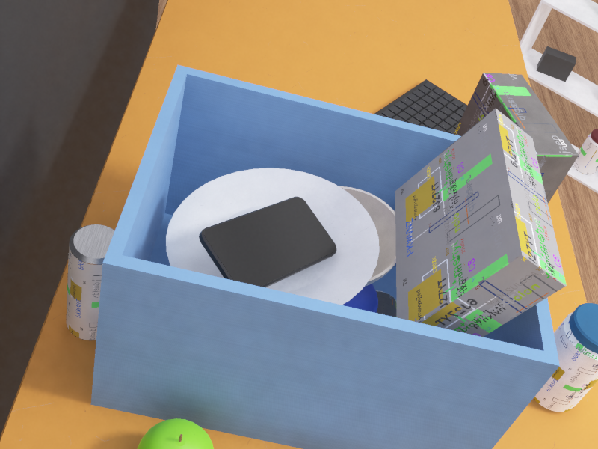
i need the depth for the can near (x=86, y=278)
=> Approximately 30.1 in.
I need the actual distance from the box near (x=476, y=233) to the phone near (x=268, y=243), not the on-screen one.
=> Approximately 7.7 in.
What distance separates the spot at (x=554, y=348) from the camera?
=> Approximately 27.1 in.
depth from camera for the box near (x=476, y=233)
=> Approximately 27.8 in.
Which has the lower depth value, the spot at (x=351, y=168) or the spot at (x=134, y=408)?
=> The spot at (x=134, y=408).
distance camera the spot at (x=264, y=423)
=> Approximately 30.8 in.
